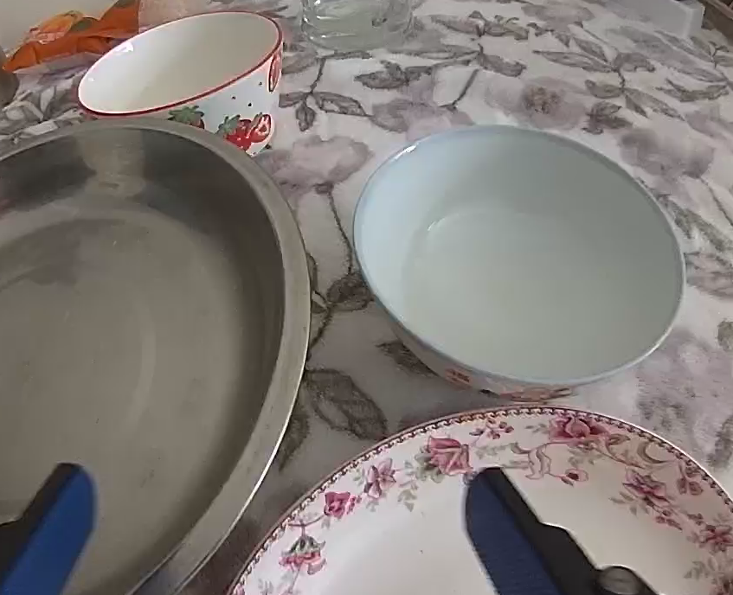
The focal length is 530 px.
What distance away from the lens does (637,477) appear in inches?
5.99

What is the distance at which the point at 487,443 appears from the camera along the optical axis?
0.526 feet

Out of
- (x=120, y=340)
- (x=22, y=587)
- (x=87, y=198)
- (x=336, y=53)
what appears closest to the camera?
(x=22, y=587)

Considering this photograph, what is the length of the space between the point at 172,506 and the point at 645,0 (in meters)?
0.513

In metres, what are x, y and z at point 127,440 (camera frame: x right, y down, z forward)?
(-0.077, 0.047, 0.157)

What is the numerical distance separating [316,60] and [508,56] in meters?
0.131

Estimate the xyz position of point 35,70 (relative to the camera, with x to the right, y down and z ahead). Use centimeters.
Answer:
(-28.0, -20.7, 37.0)

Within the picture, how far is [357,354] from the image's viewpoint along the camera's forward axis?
200 millimetres

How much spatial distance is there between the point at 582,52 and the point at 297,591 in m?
0.375

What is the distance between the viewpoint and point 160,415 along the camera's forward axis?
16.3 centimetres

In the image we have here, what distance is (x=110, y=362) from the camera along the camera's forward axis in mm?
175

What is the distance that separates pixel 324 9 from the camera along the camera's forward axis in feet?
1.080

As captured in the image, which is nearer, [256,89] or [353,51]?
[256,89]

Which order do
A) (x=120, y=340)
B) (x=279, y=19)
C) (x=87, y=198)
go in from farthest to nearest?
(x=279, y=19) → (x=87, y=198) → (x=120, y=340)

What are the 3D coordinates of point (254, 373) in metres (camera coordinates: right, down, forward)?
(-0.034, 0.023, 0.161)

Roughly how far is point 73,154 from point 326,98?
0.156 m

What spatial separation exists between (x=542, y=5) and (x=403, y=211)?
324 mm

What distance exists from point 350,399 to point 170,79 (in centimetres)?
22.8

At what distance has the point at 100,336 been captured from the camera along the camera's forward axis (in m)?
0.182

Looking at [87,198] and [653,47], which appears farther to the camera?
[653,47]

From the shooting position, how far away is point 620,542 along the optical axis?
150 mm

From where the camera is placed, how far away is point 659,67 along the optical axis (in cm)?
32.8
